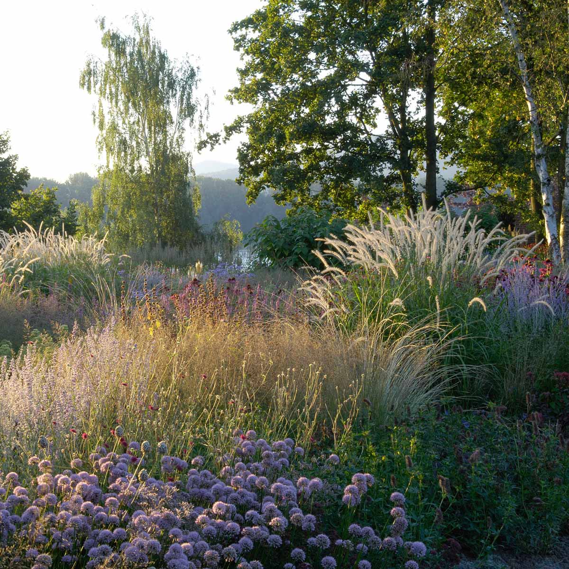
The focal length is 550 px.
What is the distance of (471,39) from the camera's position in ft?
43.6

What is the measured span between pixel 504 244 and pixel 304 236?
21.1ft

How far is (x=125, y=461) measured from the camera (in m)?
2.35

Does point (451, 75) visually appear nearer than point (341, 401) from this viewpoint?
No

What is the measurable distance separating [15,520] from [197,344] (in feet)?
8.56

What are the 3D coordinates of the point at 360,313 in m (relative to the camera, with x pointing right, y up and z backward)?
(0.72, -0.28, -5.25)

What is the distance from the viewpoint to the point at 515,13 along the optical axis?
13414 millimetres

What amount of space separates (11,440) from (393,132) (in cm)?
1804

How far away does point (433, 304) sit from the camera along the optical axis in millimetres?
5164

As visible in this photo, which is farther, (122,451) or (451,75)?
(451,75)

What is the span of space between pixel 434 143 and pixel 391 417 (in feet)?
54.3

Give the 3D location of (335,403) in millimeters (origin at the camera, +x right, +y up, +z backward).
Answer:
(356, -823, -3838)

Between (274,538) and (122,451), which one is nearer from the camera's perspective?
(274,538)

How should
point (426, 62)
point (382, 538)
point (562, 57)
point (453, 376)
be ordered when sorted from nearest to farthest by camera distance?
point (382, 538) → point (453, 376) → point (562, 57) → point (426, 62)

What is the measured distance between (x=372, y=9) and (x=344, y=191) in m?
5.82

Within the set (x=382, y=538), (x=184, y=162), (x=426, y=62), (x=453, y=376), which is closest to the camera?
(x=382, y=538)

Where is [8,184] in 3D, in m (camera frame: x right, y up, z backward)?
(-11.51, 4.17, -23.12)

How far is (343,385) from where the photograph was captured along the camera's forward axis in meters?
3.97

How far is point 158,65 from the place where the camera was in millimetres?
22469

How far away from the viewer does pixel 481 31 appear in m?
12.9

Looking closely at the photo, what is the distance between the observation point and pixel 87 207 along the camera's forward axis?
24031 millimetres

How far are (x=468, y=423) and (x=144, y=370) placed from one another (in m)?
2.23

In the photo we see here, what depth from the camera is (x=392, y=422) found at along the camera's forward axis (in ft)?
12.2
